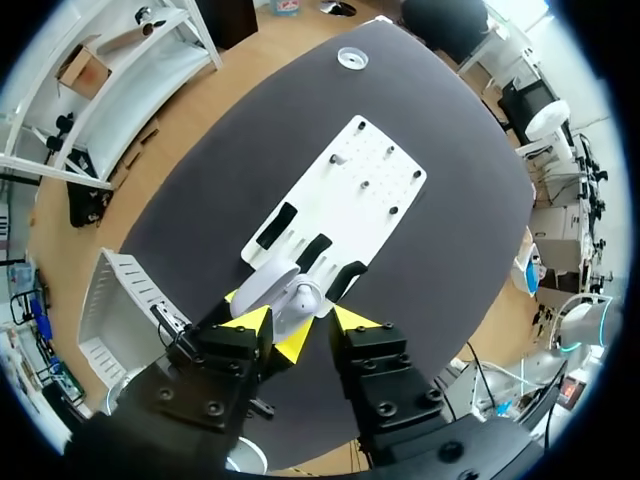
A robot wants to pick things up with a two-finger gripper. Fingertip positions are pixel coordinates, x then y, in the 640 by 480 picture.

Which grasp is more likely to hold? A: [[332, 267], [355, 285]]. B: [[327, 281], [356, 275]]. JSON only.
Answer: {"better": "A", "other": "finger_hits_object"}

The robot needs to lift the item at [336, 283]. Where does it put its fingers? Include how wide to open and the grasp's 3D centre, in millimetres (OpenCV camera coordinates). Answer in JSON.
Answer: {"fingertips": [[330, 269], [352, 287]], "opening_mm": 43, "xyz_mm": [50, 65, 298]}

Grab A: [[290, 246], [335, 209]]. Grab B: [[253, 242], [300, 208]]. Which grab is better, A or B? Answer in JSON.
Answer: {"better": "B", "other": "misses"}

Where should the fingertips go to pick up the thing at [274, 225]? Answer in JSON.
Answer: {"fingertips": [[266, 217], [289, 236]]}

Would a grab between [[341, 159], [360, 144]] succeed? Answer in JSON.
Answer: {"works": false, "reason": "finger_hits_object"}

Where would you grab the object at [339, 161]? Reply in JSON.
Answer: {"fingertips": [[323, 149], [349, 176]]}

